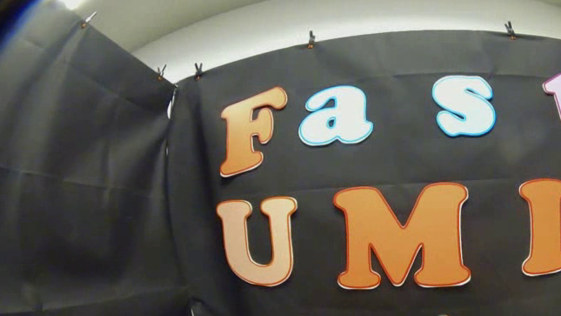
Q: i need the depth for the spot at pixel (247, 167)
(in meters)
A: Roughly 0.952 meters from the viewpoint.
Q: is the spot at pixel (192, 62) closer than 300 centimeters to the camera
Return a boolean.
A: true
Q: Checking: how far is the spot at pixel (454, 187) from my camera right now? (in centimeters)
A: 58.3 centimeters, roughly.
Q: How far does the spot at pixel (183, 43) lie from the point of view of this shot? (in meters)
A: Maybe 1.407 meters.
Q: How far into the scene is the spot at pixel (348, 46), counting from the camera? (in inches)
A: About 36.3 inches.
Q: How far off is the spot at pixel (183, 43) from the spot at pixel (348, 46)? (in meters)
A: roughly 0.985 meters
